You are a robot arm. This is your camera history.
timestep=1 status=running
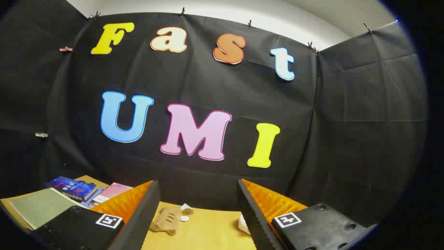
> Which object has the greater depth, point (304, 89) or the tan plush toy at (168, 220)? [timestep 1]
point (304, 89)
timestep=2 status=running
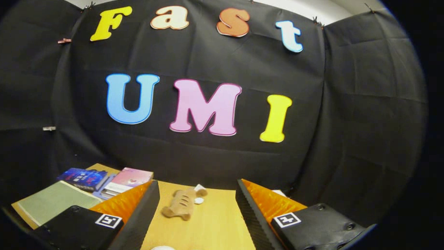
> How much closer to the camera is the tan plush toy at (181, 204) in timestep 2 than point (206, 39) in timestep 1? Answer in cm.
30.5
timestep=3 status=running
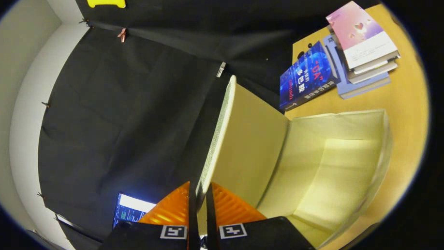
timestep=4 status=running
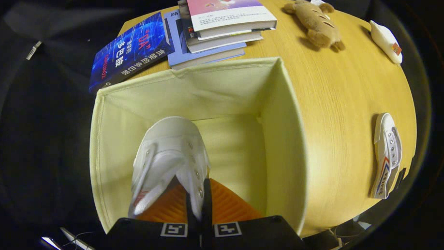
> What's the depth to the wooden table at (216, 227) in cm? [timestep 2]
46.8
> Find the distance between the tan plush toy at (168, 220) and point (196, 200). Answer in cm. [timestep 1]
35.2
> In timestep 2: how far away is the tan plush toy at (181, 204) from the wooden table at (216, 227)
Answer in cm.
17.8
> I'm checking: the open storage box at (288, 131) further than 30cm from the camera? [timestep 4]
no
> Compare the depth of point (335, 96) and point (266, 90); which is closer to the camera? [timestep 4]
point (266, 90)
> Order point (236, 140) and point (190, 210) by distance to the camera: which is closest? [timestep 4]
point (190, 210)
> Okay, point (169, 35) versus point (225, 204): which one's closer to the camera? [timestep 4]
point (225, 204)
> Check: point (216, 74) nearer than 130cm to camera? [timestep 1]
yes
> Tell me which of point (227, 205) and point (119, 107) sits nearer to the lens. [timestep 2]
point (227, 205)
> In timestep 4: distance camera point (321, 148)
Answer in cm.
26.5
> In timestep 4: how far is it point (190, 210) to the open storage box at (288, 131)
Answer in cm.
11.1
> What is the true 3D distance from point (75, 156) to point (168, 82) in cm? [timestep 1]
89.2
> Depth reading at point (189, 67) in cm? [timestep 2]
76.7
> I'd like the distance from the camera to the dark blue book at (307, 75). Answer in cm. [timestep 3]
43.7
